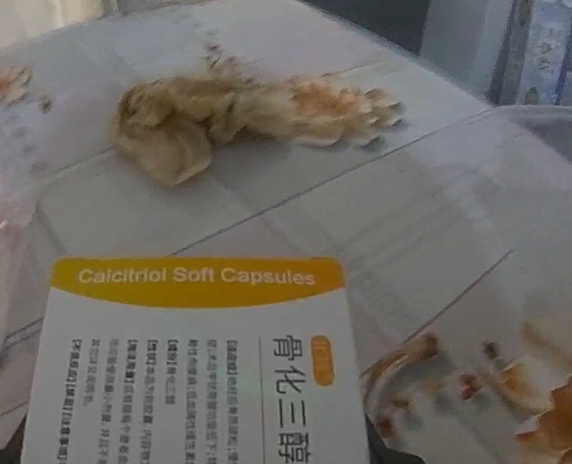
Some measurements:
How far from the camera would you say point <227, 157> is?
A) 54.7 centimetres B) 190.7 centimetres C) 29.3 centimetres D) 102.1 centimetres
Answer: C
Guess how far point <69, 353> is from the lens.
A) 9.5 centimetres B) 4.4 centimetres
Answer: A
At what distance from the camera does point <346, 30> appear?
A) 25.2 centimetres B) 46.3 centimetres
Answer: B
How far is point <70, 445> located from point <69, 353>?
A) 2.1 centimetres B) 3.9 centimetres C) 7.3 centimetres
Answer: A
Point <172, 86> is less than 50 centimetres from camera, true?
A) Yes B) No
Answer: A
